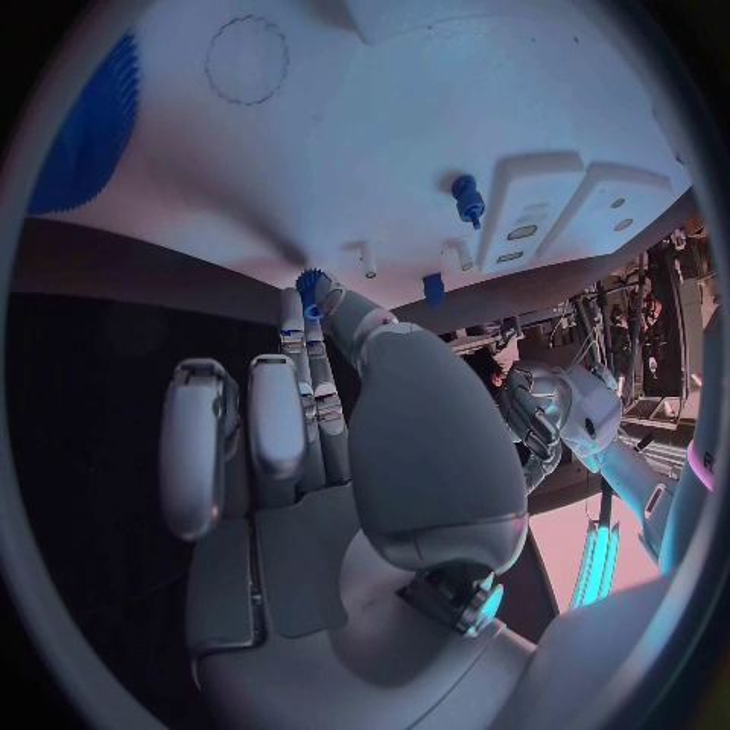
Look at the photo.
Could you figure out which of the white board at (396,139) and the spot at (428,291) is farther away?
spot at (428,291)
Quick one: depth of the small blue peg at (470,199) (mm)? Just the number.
79
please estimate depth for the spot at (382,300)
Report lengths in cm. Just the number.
22.9
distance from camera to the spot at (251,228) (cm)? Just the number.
8.8
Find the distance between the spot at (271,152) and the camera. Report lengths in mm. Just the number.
55
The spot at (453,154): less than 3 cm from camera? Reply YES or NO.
NO
